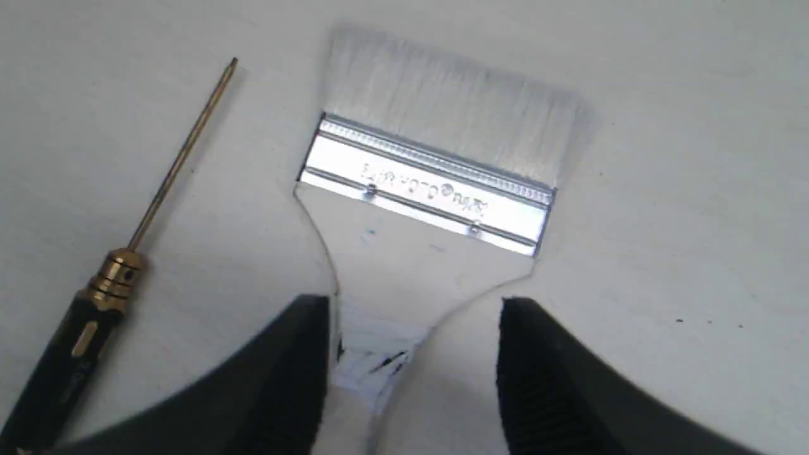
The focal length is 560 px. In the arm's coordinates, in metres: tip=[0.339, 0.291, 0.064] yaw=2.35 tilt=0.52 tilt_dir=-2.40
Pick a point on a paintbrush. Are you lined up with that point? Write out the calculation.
Paintbrush: at (425, 188)
Where the gripper would land: (404, 319)
Gap right in the image ≈ 0.007 m
Gap up in the image ≈ 0.051 m
Image right, in the arm's axes = (cos(yaw), sin(yaw)) = (cos(2.35), sin(2.35)) = (-0.703, 0.711)
Image up, in the arm's axes = (-sin(yaw), cos(yaw)) = (-0.711, -0.703)
Move = gap right * image right + gap up * image up = 0.007 * (-0.703, 0.711) + 0.051 * (-0.711, -0.703) = (-0.041, -0.031) m
Target = tip + move = (0.339, 0.291) + (-0.041, -0.031) = (0.298, 0.260) m
Distance to move = sqrt((-0.041)^2 + (-0.031)^2) = 0.051 m
Lined up (within 0.02 m)? 0.051 >= 0.02, so no
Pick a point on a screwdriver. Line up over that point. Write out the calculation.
Screwdriver: at (66, 367)
Where the gripper would land: (404, 319)
Gap right in the image ≈ -0.116 m
Gap up in the image ≈ -0.018 m
Image right, in the arm's axes = (cos(yaw), sin(yaw)) = (cos(2.35), sin(2.35)) = (-0.703, 0.711)
Image up, in the arm's axes = (-sin(yaw), cos(yaw)) = (-0.711, -0.703)
Move = gap right * image right + gap up * image up = -0.116 * (-0.703, 0.711) + (-0.018) * (-0.711, -0.703) = (0.094, -0.070) m
Target = tip + move = (0.339, 0.291) + (0.094, -0.070) = (0.433, 0.221) m
Distance to move = sqrt(0.094^2 + (-0.070)^2) = 0.117 m
Lined up before moving (within 0.02 m)? 0.117 >= 0.02, so no
